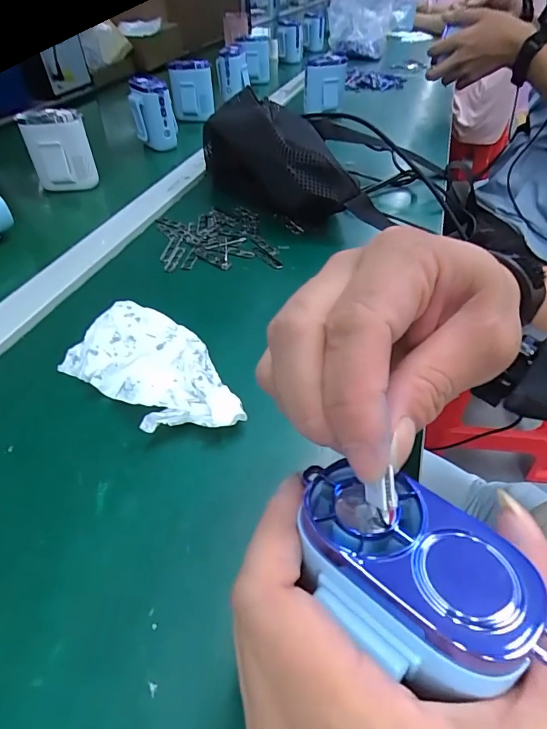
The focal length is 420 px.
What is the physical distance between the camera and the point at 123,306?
32.5 cm

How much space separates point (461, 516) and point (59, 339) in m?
0.306

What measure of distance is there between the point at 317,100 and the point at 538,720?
2.691ft

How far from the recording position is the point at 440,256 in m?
0.134

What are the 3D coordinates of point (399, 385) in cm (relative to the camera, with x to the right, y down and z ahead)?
(4.0, 0.7, 13.4)

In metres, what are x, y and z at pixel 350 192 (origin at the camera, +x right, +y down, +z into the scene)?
(0.072, -0.161, 0.394)

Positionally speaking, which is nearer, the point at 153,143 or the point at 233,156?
the point at 233,156

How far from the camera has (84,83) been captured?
90.7cm

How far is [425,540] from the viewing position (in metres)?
0.115

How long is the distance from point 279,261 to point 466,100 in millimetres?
1433

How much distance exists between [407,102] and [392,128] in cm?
6.0

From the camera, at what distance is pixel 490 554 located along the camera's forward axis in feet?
0.363

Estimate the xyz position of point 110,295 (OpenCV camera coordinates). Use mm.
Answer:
(-143, -60, 368)

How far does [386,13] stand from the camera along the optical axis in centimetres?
100.9

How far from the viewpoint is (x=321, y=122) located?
1.740ft

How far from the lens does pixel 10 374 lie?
292 mm

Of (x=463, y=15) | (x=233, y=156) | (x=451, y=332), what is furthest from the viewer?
(x=463, y=15)

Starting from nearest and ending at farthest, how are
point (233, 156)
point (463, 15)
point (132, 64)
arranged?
1. point (233, 156)
2. point (463, 15)
3. point (132, 64)

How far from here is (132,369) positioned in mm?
279

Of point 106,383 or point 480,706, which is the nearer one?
point 480,706

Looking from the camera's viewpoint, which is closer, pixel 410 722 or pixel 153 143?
pixel 410 722

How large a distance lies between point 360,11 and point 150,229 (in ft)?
3.367

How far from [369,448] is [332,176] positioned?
350 mm
